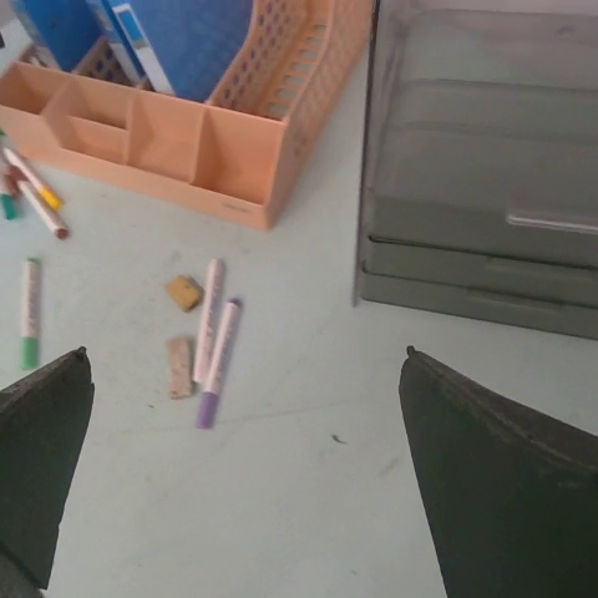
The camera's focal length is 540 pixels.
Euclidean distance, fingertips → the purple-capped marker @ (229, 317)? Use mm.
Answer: The gap is 342 mm.
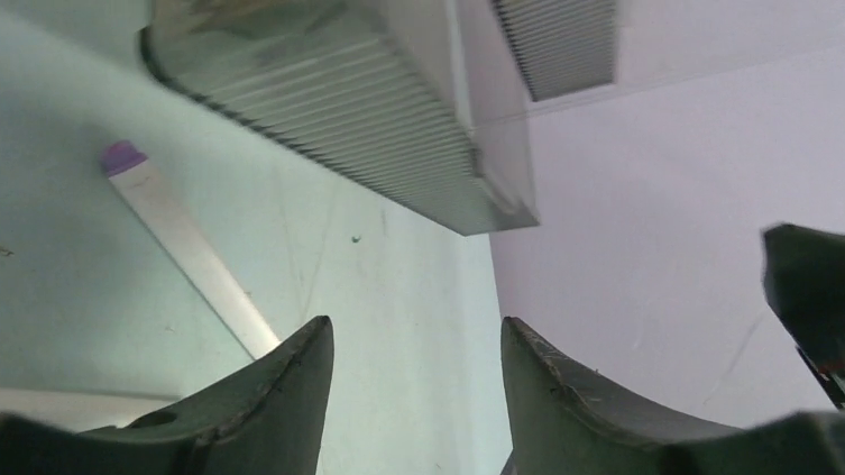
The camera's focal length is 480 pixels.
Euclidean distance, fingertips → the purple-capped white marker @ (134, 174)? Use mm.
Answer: The gap is 99 mm.
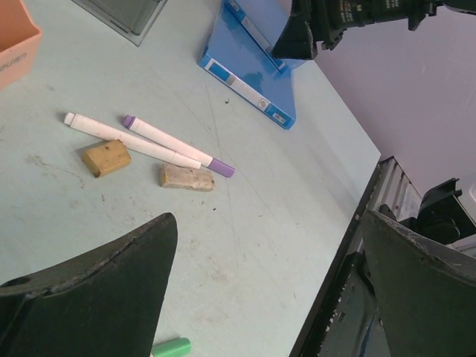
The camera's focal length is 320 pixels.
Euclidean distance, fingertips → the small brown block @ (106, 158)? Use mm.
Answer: The gap is 173 mm.
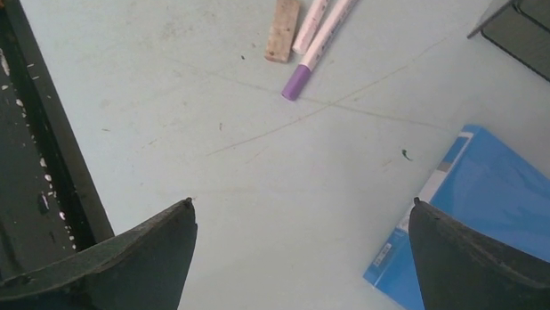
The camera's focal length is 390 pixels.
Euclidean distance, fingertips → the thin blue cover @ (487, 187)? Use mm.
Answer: The gap is 227 mm.
